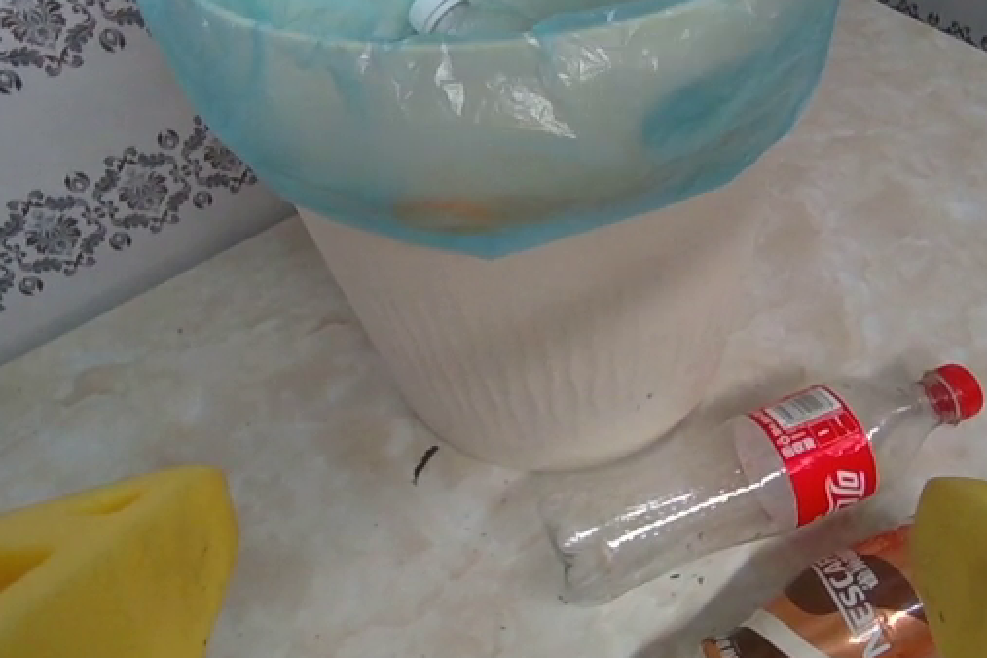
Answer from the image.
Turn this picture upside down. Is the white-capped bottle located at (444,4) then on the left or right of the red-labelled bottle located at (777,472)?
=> right
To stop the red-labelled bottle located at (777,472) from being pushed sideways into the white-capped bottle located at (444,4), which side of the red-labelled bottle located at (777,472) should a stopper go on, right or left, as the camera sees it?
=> left
